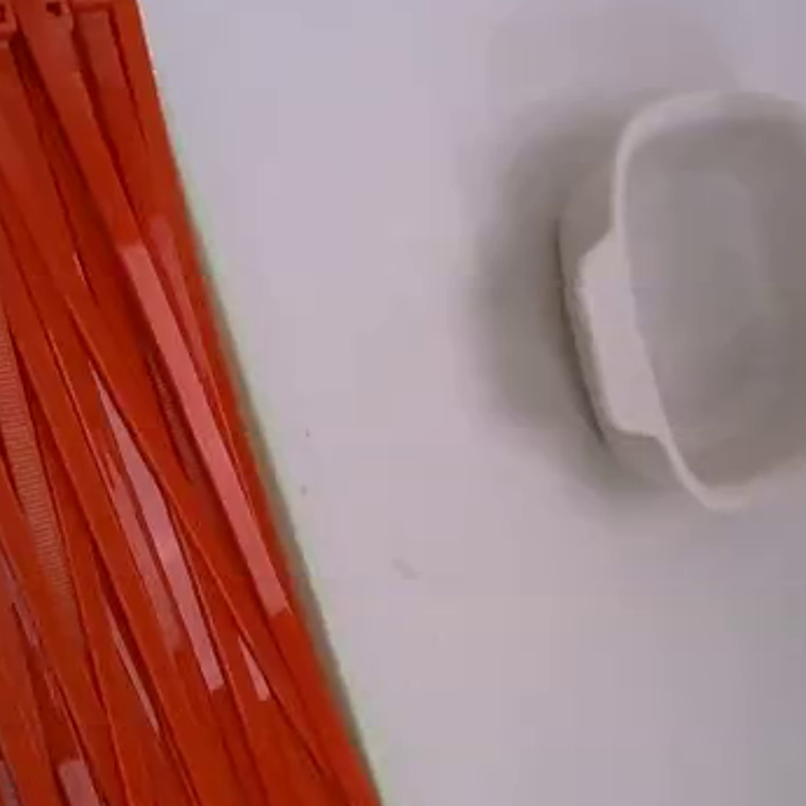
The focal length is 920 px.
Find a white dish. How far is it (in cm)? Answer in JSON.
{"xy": [723, 288], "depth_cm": 40.2}
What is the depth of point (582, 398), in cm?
33.0
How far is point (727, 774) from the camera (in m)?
0.393
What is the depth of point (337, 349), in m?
0.250
